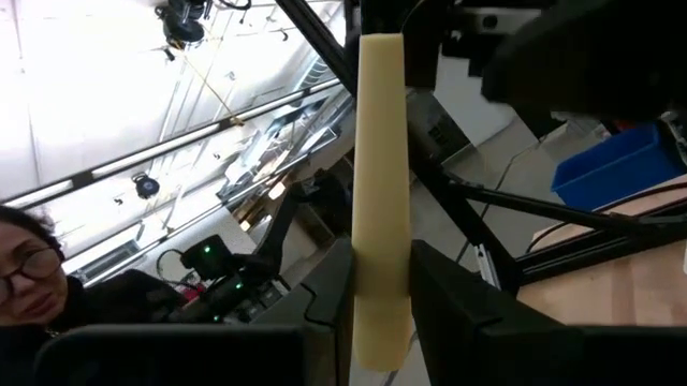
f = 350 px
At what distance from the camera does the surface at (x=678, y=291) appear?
Its depth is about 1.4 feet.
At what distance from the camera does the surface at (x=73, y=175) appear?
Its depth is about 7.5 feet.
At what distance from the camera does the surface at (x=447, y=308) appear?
Its depth is about 0.2 feet.
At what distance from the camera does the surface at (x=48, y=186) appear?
Its depth is about 7.2 feet.
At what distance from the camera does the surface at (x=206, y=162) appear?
Its depth is about 15.5 feet.
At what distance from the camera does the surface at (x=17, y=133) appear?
Its depth is about 8.2 feet.
